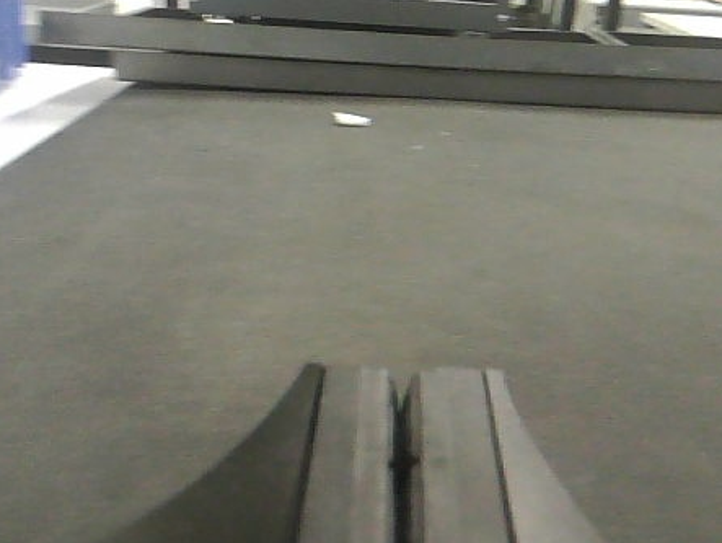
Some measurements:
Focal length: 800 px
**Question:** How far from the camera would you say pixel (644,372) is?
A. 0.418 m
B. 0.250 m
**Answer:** A

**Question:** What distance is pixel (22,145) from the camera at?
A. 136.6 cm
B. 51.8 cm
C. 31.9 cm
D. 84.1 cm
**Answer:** D

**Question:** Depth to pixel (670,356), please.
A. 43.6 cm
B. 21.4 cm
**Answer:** A

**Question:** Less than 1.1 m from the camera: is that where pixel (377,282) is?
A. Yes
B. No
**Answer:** A

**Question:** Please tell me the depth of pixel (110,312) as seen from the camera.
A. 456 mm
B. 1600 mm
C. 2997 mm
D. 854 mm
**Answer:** A

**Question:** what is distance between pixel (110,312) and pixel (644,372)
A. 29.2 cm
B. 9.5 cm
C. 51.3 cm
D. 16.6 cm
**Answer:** A

